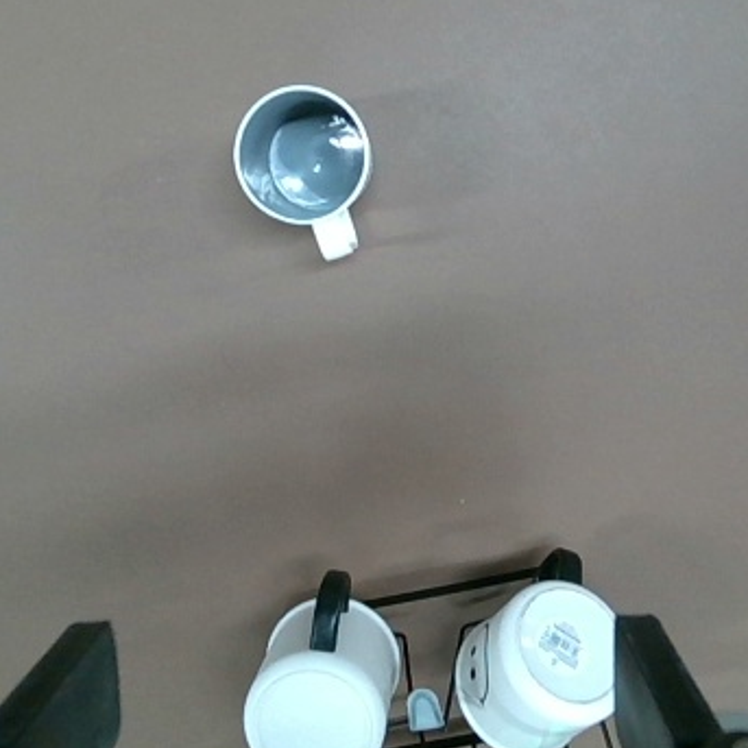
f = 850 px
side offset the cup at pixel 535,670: right: 8.1 centimetres
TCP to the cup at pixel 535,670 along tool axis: 31.8 centimetres
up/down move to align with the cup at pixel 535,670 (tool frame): down: 18.4 centimetres
